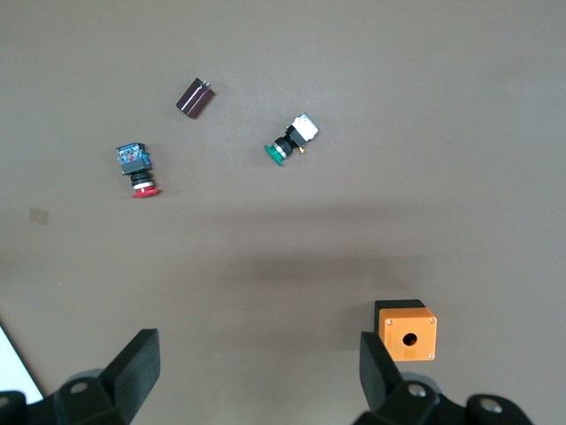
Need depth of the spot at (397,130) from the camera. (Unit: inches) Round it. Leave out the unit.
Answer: 20
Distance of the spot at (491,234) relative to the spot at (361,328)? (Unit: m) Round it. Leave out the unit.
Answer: 0.26
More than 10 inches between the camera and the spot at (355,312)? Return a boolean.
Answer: true
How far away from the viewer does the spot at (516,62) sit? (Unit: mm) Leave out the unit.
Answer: 495
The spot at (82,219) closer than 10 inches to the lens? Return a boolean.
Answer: false
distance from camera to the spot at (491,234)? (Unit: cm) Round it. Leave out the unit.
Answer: 54
